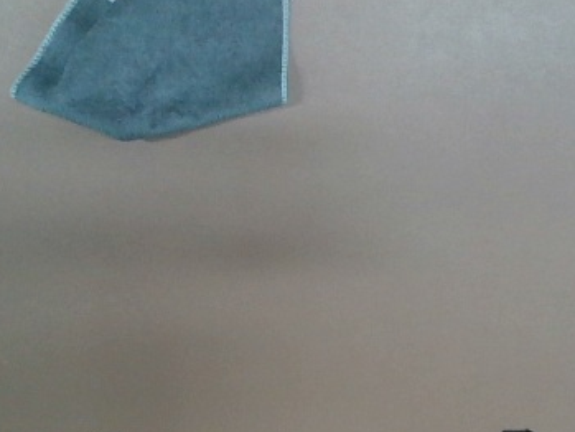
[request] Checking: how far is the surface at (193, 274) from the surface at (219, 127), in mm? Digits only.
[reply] 140
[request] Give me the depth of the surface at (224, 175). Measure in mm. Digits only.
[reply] 586
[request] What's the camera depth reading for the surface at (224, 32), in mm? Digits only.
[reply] 557
